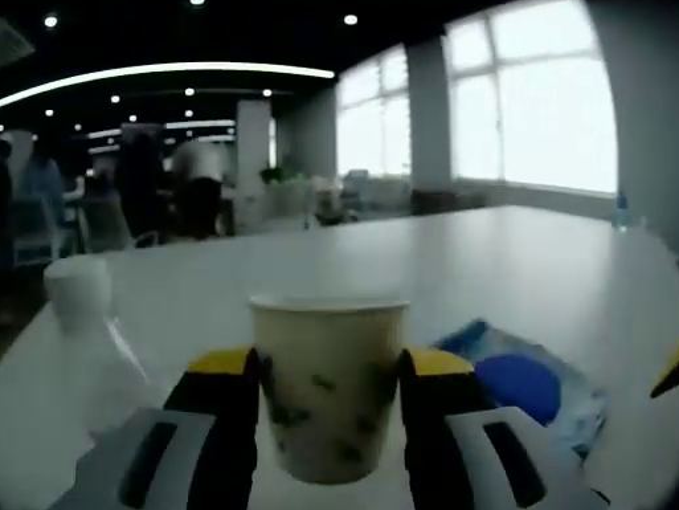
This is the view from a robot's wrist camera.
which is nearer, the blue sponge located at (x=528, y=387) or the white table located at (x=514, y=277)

blue sponge

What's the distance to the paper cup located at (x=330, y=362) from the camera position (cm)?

8.9

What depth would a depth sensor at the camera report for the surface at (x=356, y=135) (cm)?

392.8

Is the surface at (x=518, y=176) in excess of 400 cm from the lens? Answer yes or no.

No.

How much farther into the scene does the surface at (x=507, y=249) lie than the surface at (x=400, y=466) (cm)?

54.6

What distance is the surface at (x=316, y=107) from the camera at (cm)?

475.0

